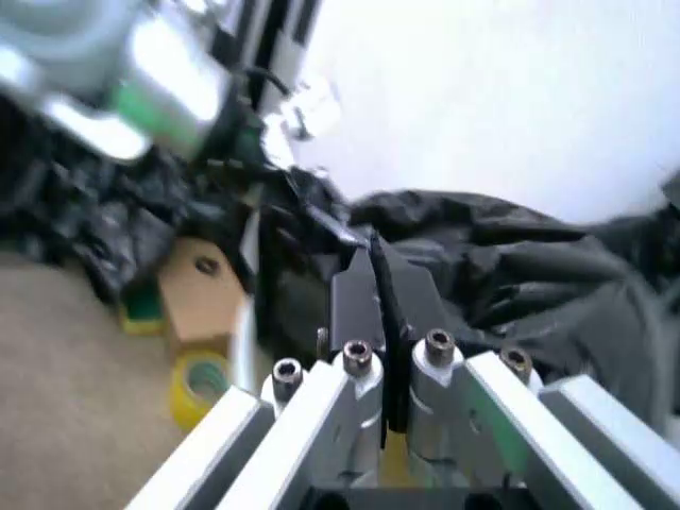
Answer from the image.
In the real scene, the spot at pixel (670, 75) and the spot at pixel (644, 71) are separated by 2.3 centimeters, point to point.
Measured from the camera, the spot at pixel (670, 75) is 35.9 centimeters away.
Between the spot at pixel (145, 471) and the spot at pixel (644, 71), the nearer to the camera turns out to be the spot at pixel (644, 71).
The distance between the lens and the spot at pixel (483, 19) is 50.7 centimeters.
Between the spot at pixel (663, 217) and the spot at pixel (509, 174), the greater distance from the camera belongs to the spot at pixel (509, 174).
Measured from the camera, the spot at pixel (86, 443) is 50.3 centimeters away.
